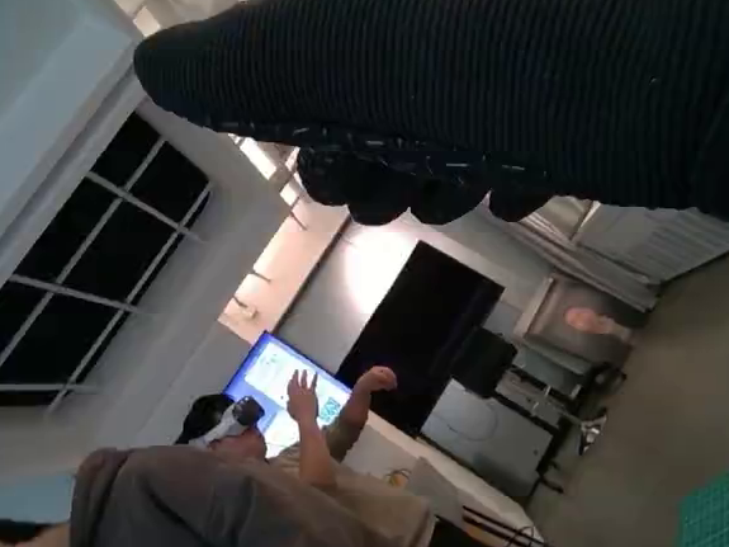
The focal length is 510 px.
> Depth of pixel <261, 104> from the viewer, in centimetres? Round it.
about 8 centimetres
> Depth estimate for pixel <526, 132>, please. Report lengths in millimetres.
about 61 millimetres
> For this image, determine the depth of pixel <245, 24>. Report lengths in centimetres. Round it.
about 7 centimetres
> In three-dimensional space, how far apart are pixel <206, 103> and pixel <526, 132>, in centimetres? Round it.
about 5 centimetres
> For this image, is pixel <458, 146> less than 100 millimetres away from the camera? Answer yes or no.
yes
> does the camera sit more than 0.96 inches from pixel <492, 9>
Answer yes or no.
yes
